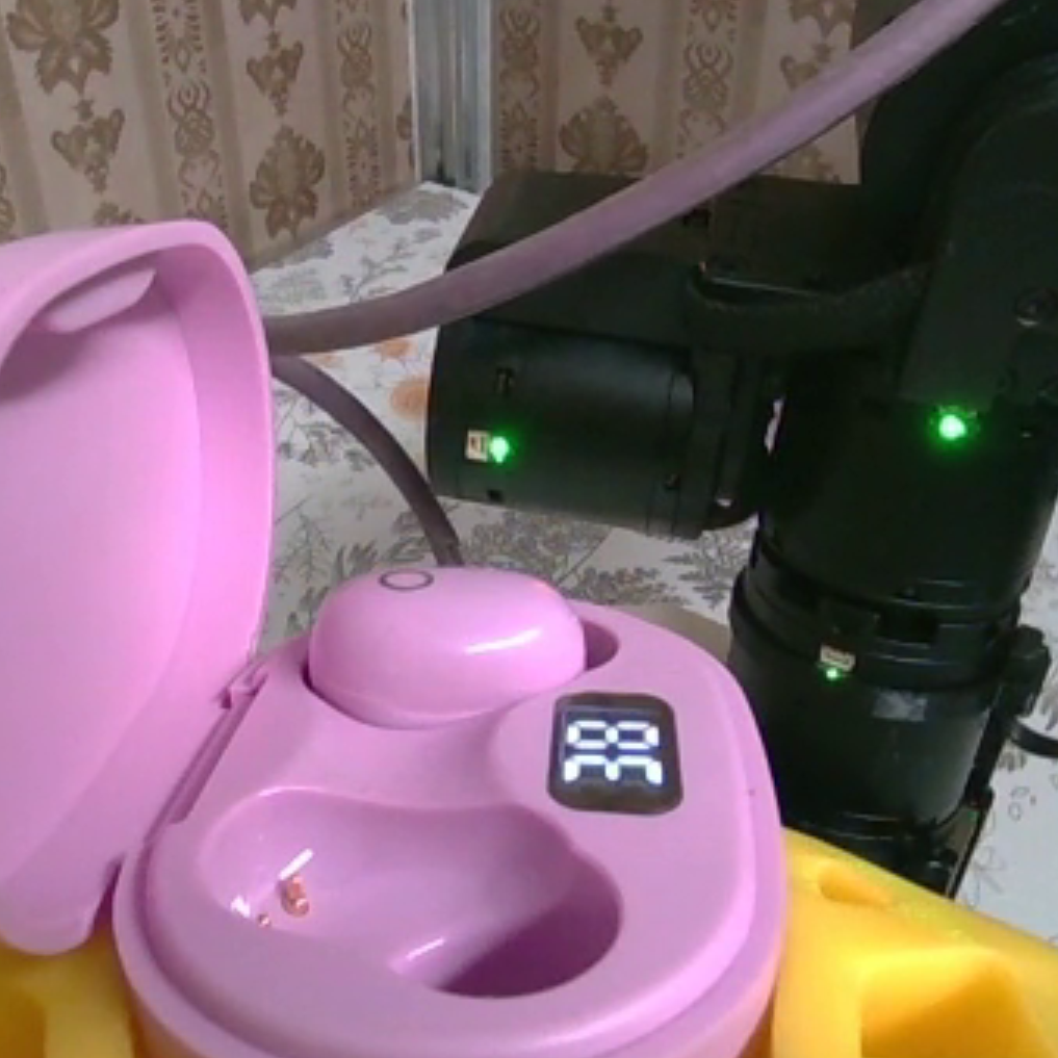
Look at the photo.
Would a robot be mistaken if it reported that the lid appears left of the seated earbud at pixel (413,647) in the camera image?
no
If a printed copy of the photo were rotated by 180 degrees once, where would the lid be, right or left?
right
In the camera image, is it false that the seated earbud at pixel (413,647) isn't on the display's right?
no
